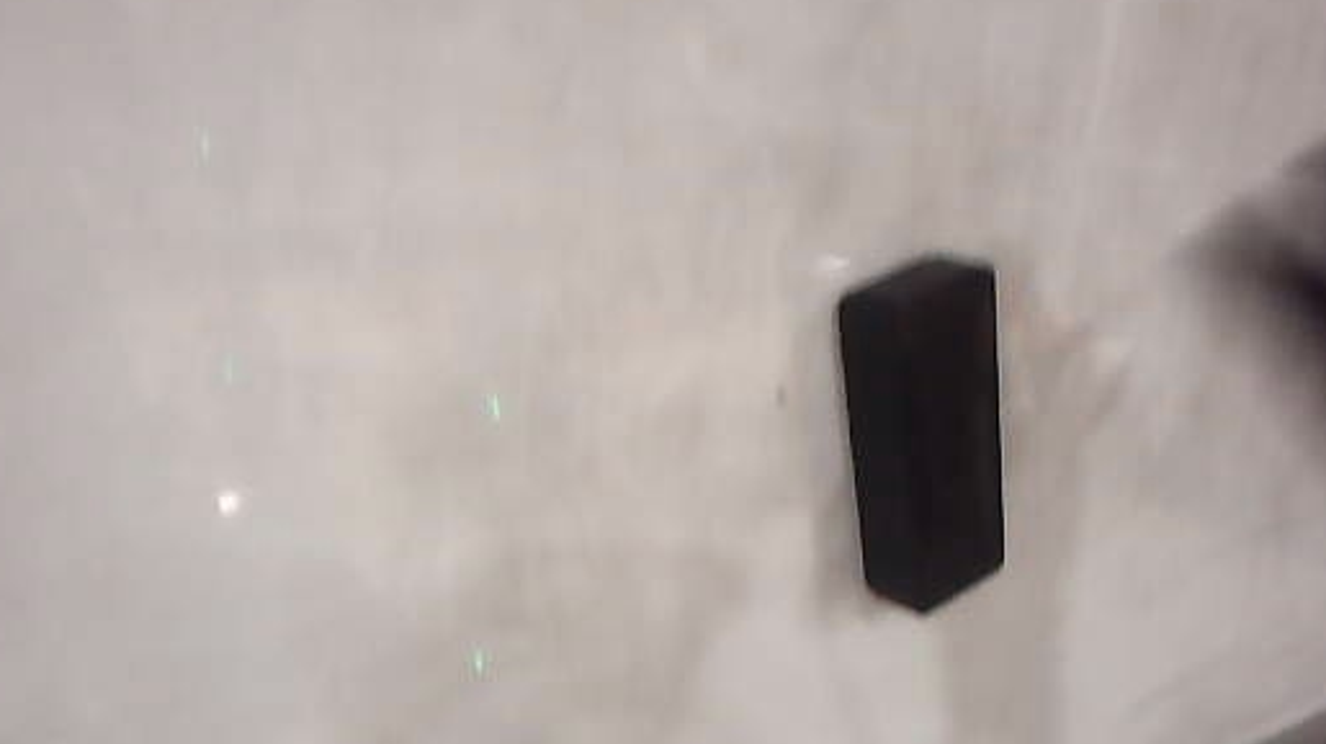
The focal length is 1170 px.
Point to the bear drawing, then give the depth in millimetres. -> No bear drawing in this image
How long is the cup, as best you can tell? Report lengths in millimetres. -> No cup in this image
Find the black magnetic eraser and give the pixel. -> column 923, row 433
